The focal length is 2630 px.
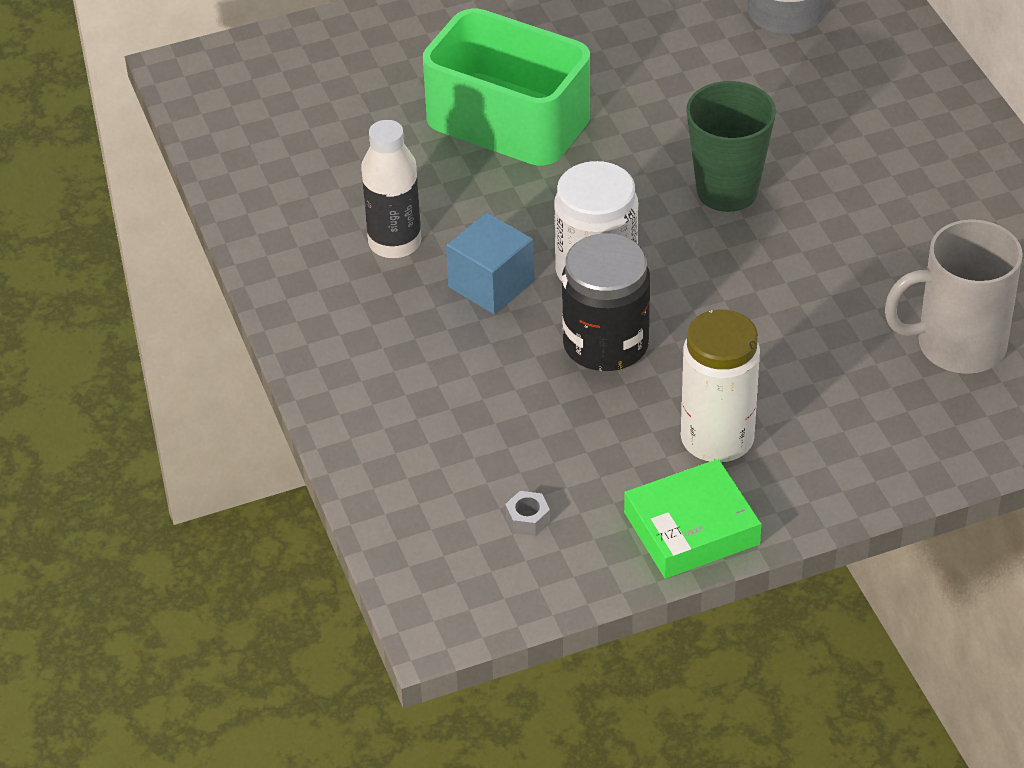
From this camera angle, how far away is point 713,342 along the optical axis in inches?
83.42

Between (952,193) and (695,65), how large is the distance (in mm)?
295

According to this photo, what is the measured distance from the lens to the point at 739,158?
235.1cm

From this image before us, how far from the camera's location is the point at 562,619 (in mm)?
2095

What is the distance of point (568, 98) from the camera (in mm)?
2431

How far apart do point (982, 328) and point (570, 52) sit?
1.628 ft

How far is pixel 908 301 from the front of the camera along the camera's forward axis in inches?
91.58

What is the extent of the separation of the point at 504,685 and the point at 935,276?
1156 millimetres

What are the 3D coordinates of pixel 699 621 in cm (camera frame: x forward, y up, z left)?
(326.5, -29.5, -23.3)

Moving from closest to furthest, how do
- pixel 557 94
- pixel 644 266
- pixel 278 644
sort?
1. pixel 644 266
2. pixel 557 94
3. pixel 278 644

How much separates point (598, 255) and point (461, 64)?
38.0 centimetres

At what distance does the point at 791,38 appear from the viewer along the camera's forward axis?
2.58 meters

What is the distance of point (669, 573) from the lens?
6.944ft

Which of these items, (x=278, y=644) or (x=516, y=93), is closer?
(x=516, y=93)

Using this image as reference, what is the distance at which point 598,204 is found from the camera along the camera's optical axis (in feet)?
7.45

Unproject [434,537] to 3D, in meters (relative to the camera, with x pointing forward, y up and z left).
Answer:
(2.156, -0.126, 0.064)

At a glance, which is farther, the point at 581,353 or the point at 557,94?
the point at 557,94
